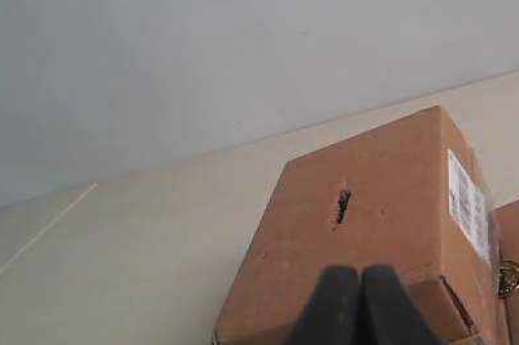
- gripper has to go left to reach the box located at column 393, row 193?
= nope
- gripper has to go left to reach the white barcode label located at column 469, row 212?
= nope
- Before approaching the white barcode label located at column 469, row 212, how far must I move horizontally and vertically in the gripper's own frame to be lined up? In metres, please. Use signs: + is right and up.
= [0.070, -0.103]
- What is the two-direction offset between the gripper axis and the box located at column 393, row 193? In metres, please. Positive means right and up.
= [0.025, -0.091]
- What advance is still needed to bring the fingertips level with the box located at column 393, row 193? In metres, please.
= 0.239
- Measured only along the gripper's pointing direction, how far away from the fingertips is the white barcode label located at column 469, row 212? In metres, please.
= 0.237
